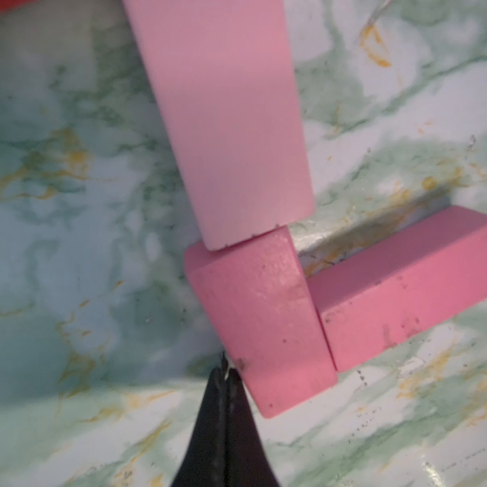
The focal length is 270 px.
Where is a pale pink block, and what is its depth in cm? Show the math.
Position in the image: (408, 283)
Edge pixels: (388, 238), (433, 326)
Size in pixels = sqrt((433 - 388)^2 + (326 - 238)^2) = 99 px
Real size: about 3.2 cm
Distance = focal length * real size / size in pixels = 270 * 3.2 / 99 = 8.7 cm
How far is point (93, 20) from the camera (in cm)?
6.1
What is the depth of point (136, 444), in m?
0.11
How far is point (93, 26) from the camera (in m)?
0.06
